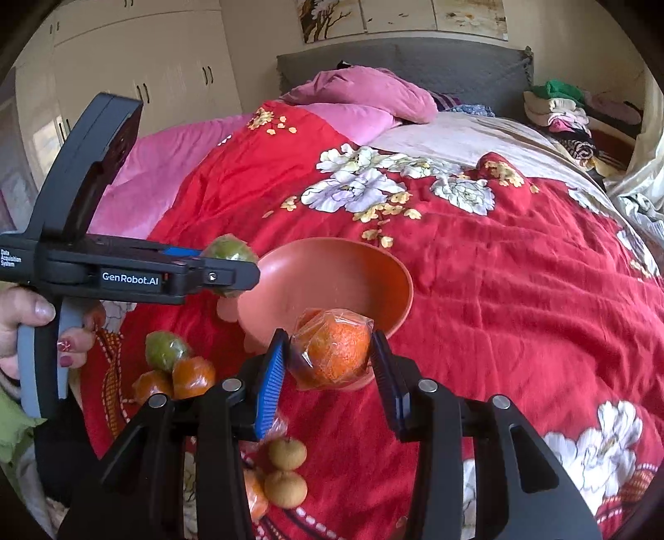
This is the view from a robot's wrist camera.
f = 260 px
Report the depth difference of the spot at x=202, y=87 with respect to the spot at x=494, y=150. I need it in cm. 125.3 centimeters.
camera-to-spot at x=499, y=168 minus camera-to-spot at x=235, y=313 (cm)? 14.0 centimeters.
Compute the depth of the bowl at pixel x=332, y=270 in camera coordinates. I need it in cm. 24.9 centimeters.
